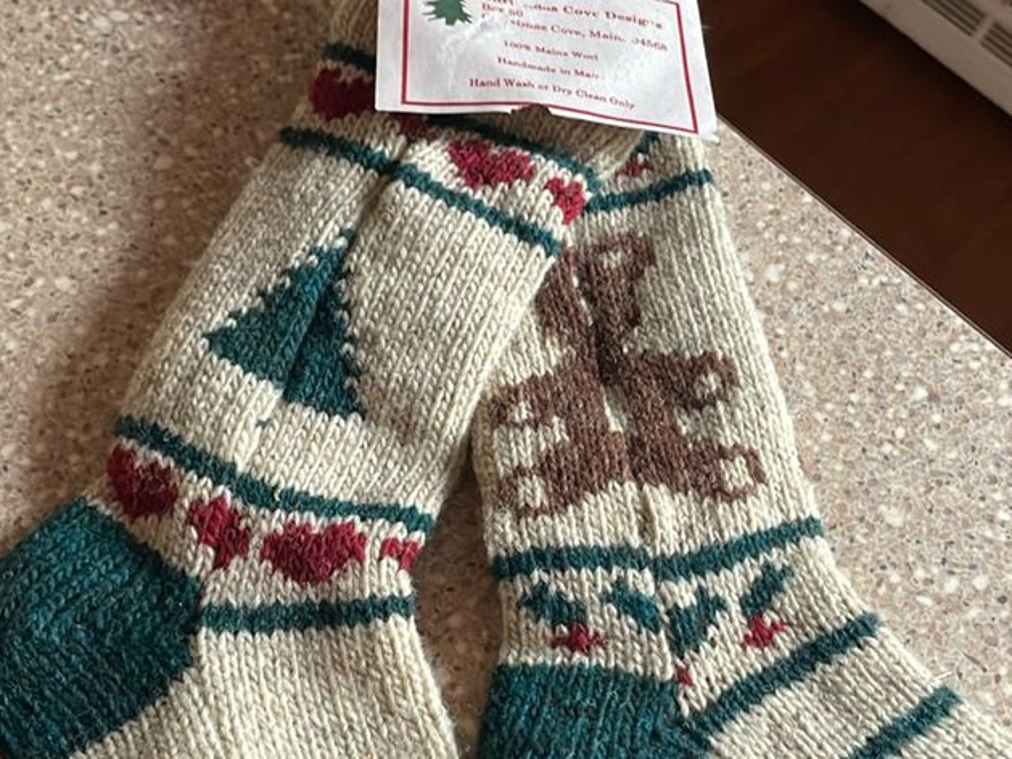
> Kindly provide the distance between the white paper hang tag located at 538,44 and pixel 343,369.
Looks like 103 mm.
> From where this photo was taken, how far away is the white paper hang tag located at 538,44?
Around 532 mm.
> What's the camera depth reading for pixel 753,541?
About 499 mm from the camera.
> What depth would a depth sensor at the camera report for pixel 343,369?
Somewhere near 502 mm.
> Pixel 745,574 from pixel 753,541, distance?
I get 9 mm.
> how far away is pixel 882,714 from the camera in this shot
Somewhere near 478 mm.
